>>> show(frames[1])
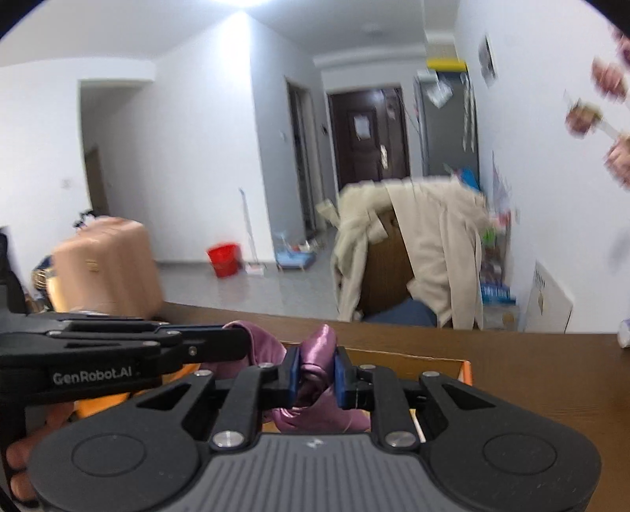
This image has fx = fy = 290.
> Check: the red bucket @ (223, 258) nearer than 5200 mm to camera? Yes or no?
Yes
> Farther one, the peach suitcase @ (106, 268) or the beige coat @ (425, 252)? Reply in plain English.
Between the beige coat @ (425, 252) and the peach suitcase @ (106, 268), the one that lies farther from the camera is the beige coat.
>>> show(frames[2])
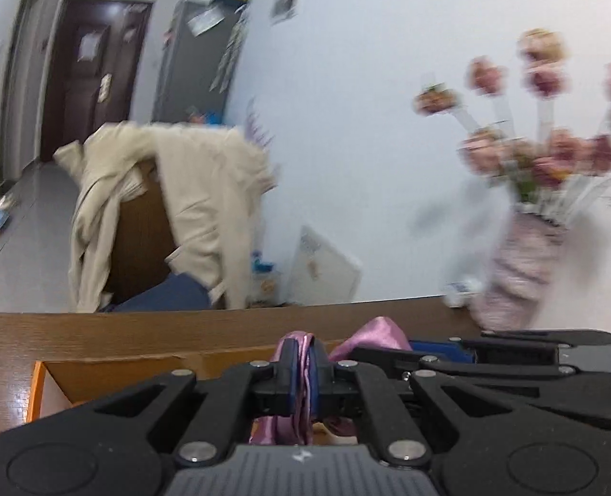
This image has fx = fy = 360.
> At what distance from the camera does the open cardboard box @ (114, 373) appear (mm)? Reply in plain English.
From the lens, the open cardboard box @ (114, 373) is about 264 mm away.
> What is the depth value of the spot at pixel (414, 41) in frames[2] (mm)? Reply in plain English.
The range from the camera to the spot at pixel (414, 41) in frames[2] is 935 mm.
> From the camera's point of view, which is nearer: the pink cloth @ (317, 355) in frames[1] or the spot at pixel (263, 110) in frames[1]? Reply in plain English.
Of the pink cloth @ (317, 355) in frames[1] and the spot at pixel (263, 110) in frames[1], nearest the camera position is the pink cloth @ (317, 355) in frames[1].
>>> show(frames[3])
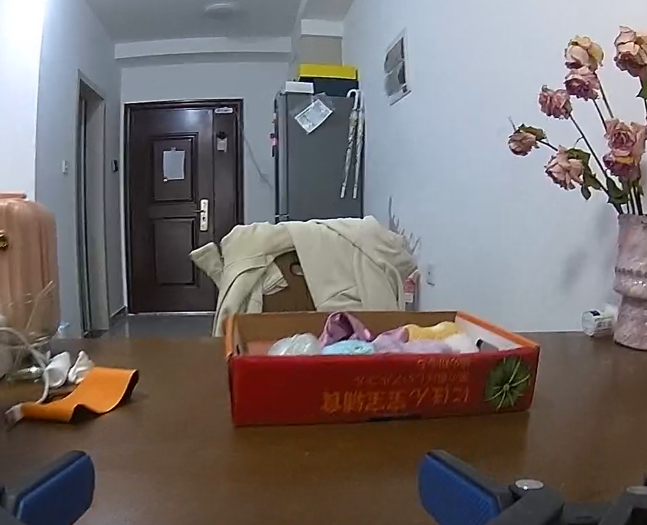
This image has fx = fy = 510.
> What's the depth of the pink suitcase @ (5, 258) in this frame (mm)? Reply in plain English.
From the look of it, the pink suitcase @ (5, 258) is 592 mm from the camera.
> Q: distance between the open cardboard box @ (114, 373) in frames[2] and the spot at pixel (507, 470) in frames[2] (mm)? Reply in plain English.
A straight line from the open cardboard box @ (114, 373) in frames[2] to the spot at pixel (507, 470) in frames[2] would be 304 mm long.
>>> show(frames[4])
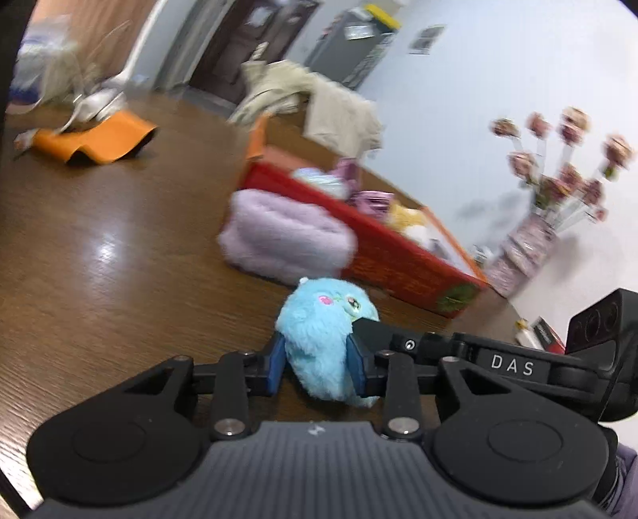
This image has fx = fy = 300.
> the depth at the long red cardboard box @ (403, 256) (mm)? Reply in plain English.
From the viewpoint of this photo, the long red cardboard box @ (403, 256) is 287 mm away.
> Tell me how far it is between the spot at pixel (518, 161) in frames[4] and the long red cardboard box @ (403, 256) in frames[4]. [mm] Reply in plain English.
The spot at pixel (518, 161) in frames[4] and the long red cardboard box @ (403, 256) in frames[4] sit about 569 mm from each other.
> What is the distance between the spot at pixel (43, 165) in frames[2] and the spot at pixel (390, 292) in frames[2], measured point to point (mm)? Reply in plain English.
The distance separating the spot at pixel (43, 165) in frames[2] and the spot at pixel (390, 292) in frames[2] is roughly 4226 mm.
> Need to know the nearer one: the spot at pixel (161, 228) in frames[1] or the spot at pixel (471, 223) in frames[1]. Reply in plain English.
Comparing how far the spot at pixel (161, 228) in frames[1] and the spot at pixel (471, 223) in frames[1] are from the camera, the nearer is the spot at pixel (471, 223) in frames[1].
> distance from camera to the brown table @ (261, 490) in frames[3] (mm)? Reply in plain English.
The brown table @ (261, 490) in frames[3] has a depth from the camera of 346 mm.
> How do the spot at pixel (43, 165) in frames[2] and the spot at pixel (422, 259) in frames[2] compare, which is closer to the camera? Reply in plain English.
Measured from the camera, the closer of the spot at pixel (43, 165) in frames[2] and the spot at pixel (422, 259) in frames[2] is the spot at pixel (422, 259) in frames[2].
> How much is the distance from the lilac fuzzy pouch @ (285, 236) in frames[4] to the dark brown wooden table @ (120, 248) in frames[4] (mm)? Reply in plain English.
The estimated distance from the dark brown wooden table @ (120, 248) in frames[4] to the lilac fuzzy pouch @ (285, 236) in frames[4] is 116 mm.
